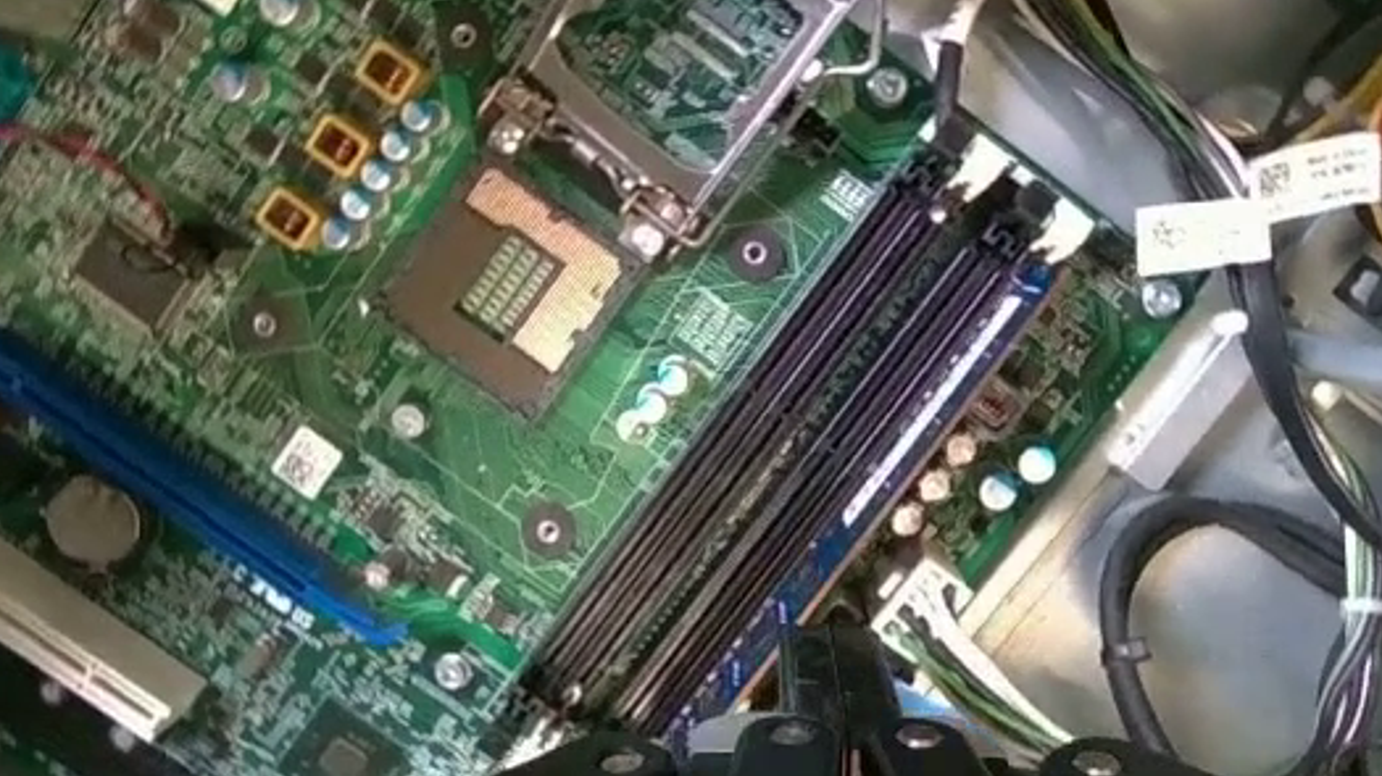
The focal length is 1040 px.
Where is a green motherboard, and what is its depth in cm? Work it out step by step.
Position in the image: (219, 217)
Edges: (35, 94), (639, 503)
Size in the image = √((639 - 35)² + (503 - 94)²) = 729 px
Physical size ≈ 15.5 cm
Depth = focal length · physical size / size in the image = 1040 · 15.5 / 729 = 22.1 cm
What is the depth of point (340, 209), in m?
0.219
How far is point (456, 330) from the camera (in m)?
0.220
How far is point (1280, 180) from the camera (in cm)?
18.4
